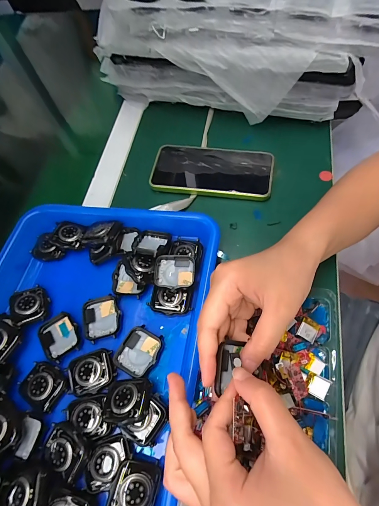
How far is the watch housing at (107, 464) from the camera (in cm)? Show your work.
Endpoints: (122, 436), (88, 490)
Actual size ≈ 5.3 cm
Apparent size = √((122 - 88)² + (490 - 436)²) = 64 px
Focal length ≈ 270 px
Depth = focal length × actual size / apparent size = 270 × 5.3 / 64 = 22.4 cm
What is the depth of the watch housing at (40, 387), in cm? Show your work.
Endpoints: (59, 368), (29, 405)
Actual size ≈ 4.5 cm
Apparent size = √((59 - 29)² + (405 - 368)²) = 48 px
Depth = focal length × actual size / apparent size = 270 × 4.5 / 48 = 25.3 cm
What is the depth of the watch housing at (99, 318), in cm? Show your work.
Endpoints: (101, 297), (101, 338)
Actual size ≈ 4.2 cm
Apparent size = 338 - 297 = 41 px
Depth = focal length × actual size / apparent size = 270 × 4.2 / 41 = 27.7 cm
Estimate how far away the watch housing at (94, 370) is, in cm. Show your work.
Endpoints: (69, 379), (113, 368)
Actual size ≈ 4.2 cm
Apparent size = √((113 - 69)² + (379 - 368)²) = 45 px
Depth = focal length × actual size / apparent size = 270 × 4.2 / 45 = 25.2 cm
